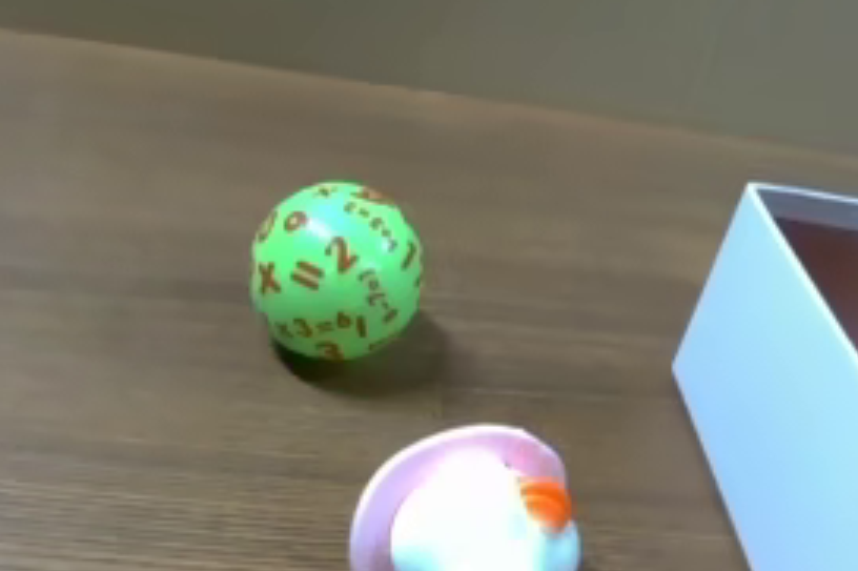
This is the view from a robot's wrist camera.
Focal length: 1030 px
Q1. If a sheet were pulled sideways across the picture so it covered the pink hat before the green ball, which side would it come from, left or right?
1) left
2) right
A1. 2

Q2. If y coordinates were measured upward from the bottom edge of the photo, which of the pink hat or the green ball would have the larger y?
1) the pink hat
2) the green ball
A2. 2

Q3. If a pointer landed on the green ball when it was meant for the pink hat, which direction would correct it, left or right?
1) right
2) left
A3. 1

